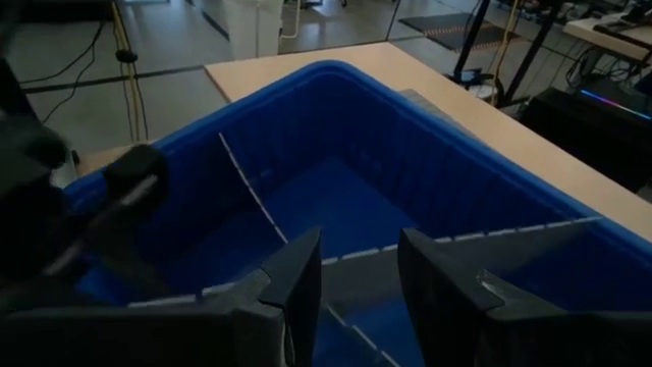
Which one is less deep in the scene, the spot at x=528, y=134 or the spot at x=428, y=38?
The spot at x=528, y=134.
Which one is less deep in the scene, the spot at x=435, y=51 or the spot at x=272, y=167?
The spot at x=272, y=167.
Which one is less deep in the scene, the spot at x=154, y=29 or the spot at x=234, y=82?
The spot at x=234, y=82.
